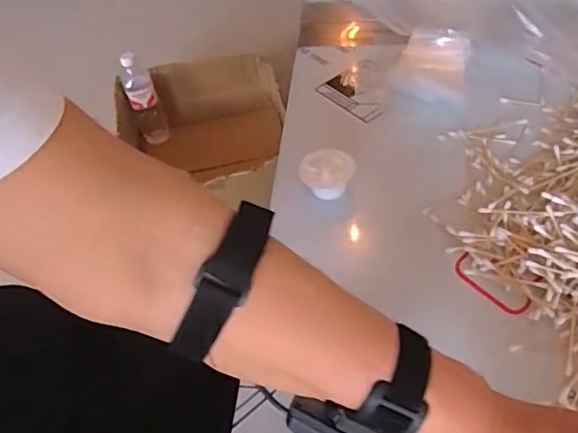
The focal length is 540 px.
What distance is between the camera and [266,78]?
4.147 ft

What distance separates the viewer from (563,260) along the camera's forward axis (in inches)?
17.04

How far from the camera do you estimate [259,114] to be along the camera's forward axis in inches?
50.96

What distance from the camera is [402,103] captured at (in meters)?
0.620

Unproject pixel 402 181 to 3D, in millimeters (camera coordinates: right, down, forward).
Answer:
(116, -37, 549)

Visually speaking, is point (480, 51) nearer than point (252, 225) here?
No

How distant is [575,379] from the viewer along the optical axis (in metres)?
0.394

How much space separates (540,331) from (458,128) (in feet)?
0.792

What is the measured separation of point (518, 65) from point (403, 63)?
14.4cm

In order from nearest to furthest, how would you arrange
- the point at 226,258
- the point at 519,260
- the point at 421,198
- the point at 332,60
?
the point at 226,258, the point at 519,260, the point at 421,198, the point at 332,60

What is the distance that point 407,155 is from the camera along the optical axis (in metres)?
0.573

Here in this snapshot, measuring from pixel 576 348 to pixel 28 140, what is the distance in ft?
1.287

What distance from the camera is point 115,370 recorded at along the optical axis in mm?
471

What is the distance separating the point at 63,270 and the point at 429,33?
1.785 feet

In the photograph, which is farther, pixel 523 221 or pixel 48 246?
pixel 523 221

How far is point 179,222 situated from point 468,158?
0.380 meters

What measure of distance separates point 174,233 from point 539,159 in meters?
0.416

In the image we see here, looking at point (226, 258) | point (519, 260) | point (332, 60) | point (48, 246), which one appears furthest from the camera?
point (332, 60)

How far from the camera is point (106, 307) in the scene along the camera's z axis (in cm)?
28.3

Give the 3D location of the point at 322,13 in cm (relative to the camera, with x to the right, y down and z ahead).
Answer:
(5.0, -30.4, 78.8)

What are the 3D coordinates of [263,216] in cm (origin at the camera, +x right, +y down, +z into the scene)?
(-1.4, -0.1, 30.7)

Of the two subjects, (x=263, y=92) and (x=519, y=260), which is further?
(x=263, y=92)

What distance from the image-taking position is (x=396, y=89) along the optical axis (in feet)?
2.072
